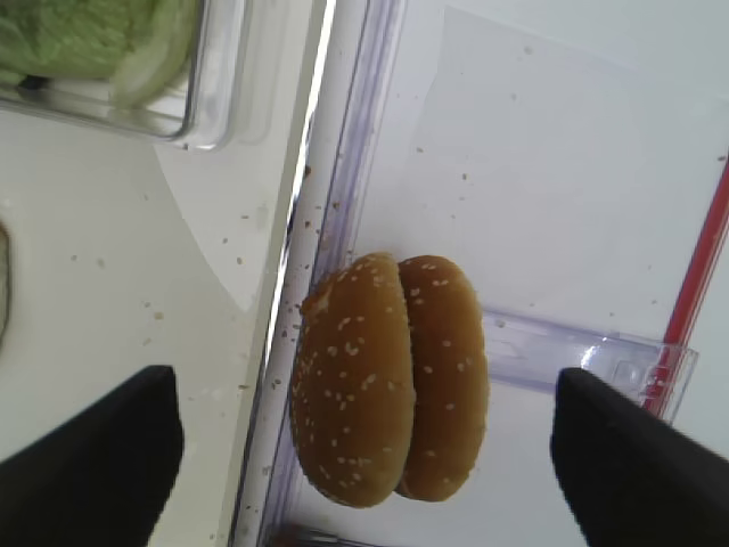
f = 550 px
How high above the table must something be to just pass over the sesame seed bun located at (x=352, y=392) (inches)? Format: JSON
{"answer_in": 3.9}

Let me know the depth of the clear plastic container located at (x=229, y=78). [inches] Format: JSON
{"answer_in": 7.6}

